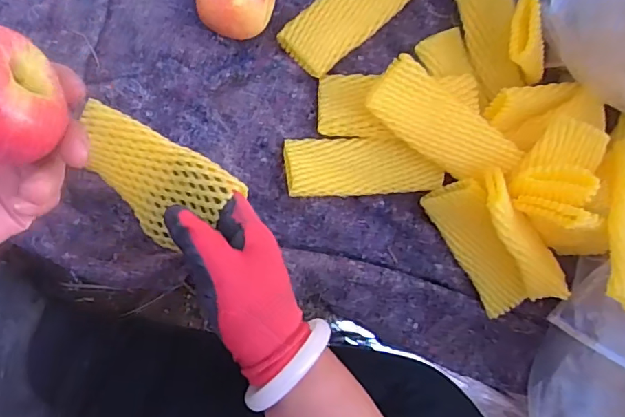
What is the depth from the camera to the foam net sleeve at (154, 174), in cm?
42.9
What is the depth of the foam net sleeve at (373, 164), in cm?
51.8
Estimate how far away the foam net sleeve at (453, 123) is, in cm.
48.0
